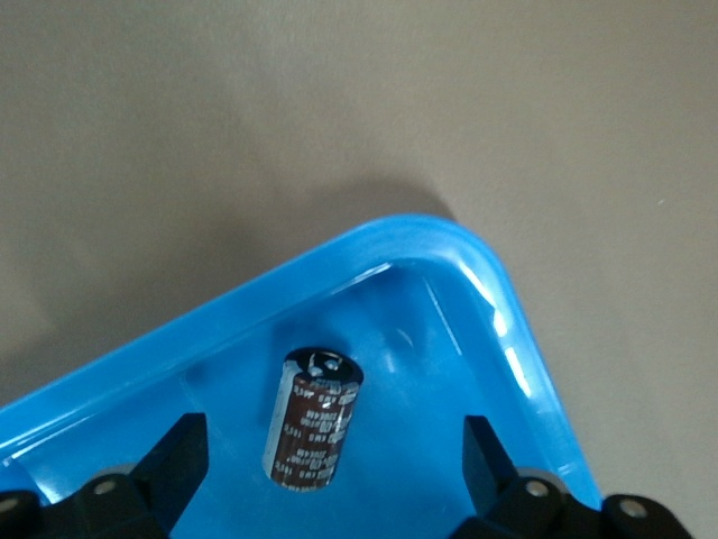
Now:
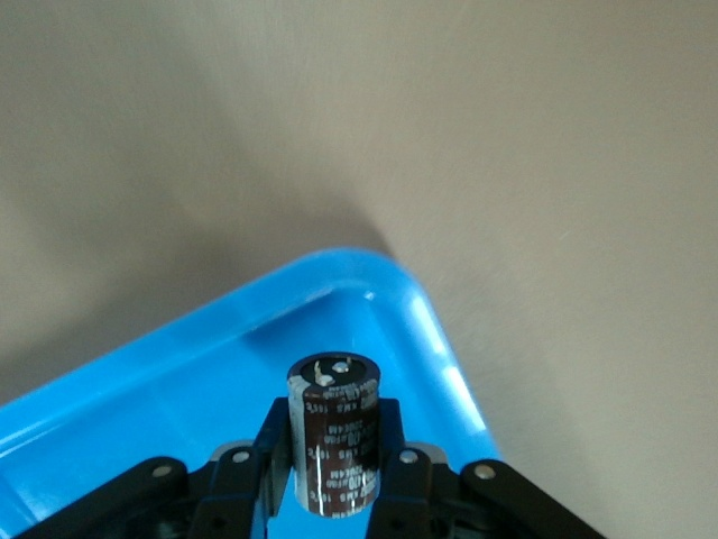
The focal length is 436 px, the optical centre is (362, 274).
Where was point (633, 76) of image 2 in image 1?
out of view
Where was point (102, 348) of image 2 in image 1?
[130, 333]
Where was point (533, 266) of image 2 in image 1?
[610, 236]
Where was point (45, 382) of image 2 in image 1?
[70, 370]
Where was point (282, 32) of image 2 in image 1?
out of view
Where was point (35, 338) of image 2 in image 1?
[58, 323]
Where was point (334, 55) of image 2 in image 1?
out of view
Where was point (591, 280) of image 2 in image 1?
[678, 251]
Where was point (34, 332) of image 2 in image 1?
[57, 316]
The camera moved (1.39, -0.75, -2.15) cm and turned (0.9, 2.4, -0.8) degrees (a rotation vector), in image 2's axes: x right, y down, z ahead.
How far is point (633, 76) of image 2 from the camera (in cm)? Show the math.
Same point in image 1: out of view, so can't triangulate
Depth ≈ 18.0 cm
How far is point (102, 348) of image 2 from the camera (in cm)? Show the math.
Same point in image 1: (130, 333)
Lens distortion: small
Without the rotation = (130, 333) rotated by (-0.9, -2.4, 0.8) degrees = (105, 338)
Disparity in y = 338 - 348 = -10 px
Pixels from centre = 338 - 274 = 64 px
Depth = (focal length * move down - pixels from centre * move ahead) / disparity = (436 * (-0.75) - 64 * (-2.15)) / (-10) = (-327 - (-137.6)) / (-10) = -189.4 / (-10) = 18.9 cm
